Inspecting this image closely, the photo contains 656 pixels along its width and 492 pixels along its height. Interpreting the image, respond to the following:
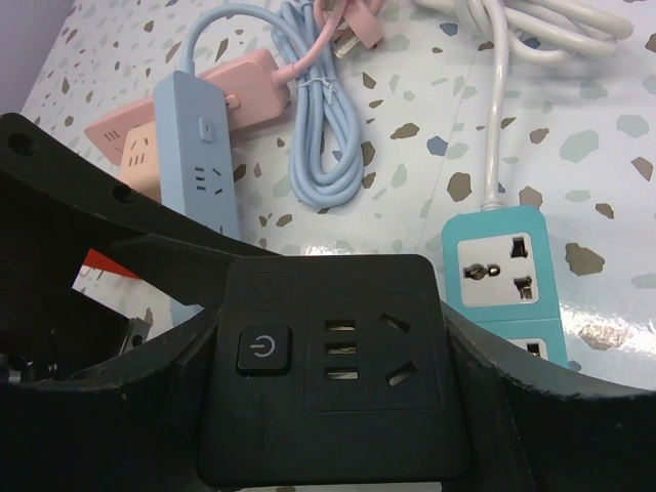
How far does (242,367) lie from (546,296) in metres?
0.144

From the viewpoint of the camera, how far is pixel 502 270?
0.622 feet

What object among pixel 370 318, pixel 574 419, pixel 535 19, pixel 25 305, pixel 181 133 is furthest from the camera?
pixel 181 133

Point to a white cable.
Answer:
[513,31]

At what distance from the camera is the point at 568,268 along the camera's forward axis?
205mm

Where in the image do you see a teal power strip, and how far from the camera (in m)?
[502,261], 0.191 m

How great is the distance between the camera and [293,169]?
10.94 inches

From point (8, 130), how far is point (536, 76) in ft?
0.855

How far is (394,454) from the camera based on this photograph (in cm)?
8.3

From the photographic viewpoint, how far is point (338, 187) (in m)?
0.264

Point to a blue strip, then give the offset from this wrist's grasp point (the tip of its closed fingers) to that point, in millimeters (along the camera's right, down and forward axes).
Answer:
(200, 164), offset (-88, -76, 115)

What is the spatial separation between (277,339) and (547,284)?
13.6 cm

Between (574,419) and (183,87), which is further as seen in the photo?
(183,87)

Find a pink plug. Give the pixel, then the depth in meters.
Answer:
[359, 25], 0.275 meters

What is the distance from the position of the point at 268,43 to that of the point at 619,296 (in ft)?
1.087

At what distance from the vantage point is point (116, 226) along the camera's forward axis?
13.7cm

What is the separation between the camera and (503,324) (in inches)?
7.20

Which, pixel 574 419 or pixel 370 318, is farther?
pixel 370 318

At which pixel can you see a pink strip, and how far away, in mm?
(251,87), 285 mm

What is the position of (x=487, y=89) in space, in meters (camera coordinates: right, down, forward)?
(0.095, -0.102, 0.252)

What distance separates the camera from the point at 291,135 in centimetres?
31.3

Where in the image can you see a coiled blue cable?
(318, 144)

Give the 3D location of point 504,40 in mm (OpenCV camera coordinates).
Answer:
(88, -110, 208)
